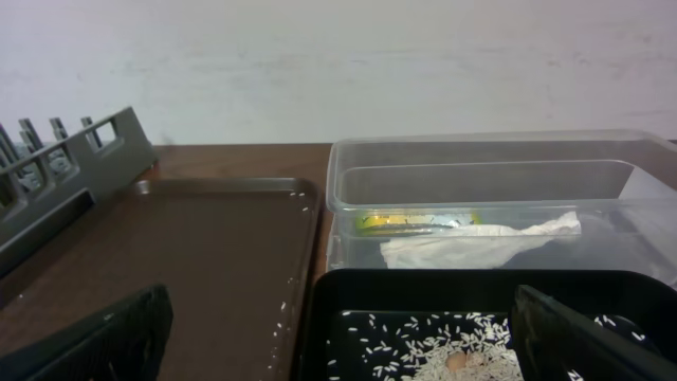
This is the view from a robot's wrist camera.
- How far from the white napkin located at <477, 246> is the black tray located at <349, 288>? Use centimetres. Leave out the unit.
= 12.1
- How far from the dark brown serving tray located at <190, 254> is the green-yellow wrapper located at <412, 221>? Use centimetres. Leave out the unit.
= 24.0
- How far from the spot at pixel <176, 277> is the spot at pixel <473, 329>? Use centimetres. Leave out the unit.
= 28.0
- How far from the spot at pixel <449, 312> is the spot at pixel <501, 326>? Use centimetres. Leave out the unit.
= 4.1
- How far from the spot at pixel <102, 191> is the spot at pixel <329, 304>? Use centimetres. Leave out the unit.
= 38.3
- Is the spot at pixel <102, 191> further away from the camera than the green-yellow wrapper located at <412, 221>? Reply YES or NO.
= YES.
